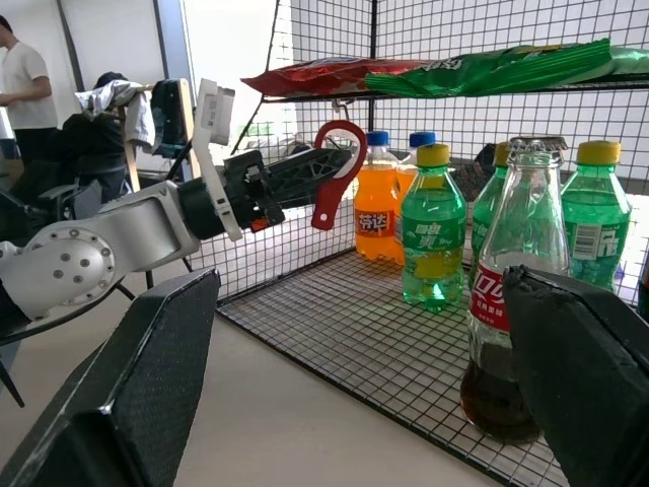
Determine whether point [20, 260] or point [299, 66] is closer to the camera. point [20, 260]
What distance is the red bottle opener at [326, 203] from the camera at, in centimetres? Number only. 33.6
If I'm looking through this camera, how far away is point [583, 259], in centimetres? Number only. 32.8
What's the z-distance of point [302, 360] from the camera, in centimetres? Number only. 33.7
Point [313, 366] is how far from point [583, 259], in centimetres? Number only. 24.0
